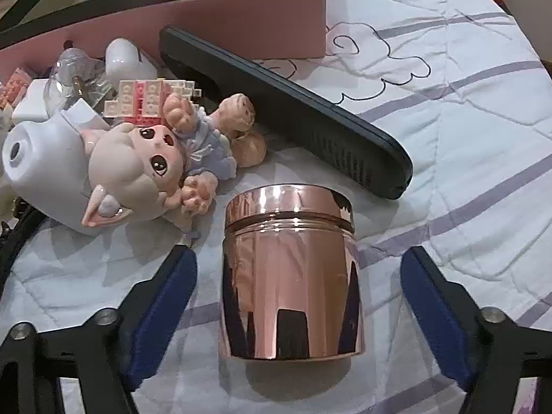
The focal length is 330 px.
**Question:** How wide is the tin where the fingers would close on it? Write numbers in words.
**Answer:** four centimetres

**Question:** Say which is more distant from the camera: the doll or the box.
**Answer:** the box

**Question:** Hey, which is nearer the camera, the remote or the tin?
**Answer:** the tin

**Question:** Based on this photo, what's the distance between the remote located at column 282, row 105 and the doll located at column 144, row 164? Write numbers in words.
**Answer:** six centimetres

